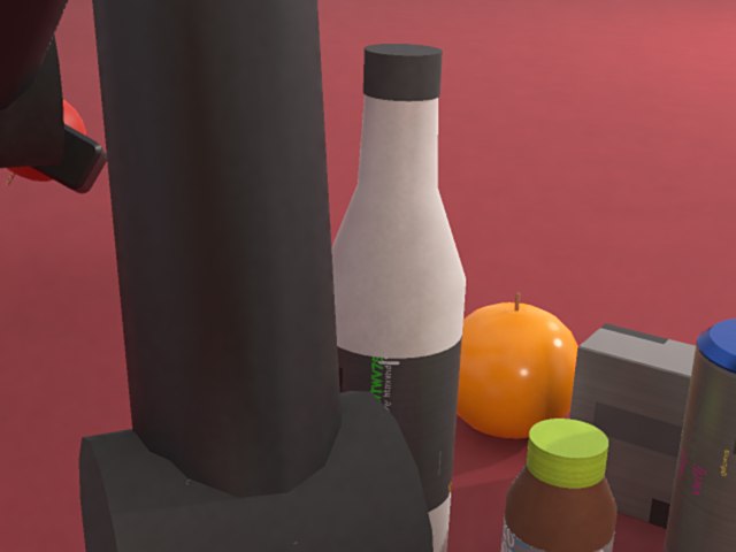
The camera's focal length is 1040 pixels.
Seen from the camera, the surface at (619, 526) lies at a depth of 0.507 m.
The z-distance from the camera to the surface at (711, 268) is 0.858 m.
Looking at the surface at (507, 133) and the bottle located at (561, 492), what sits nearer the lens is the bottle located at (561, 492).
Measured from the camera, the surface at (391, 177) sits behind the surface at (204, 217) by 0.127 m.
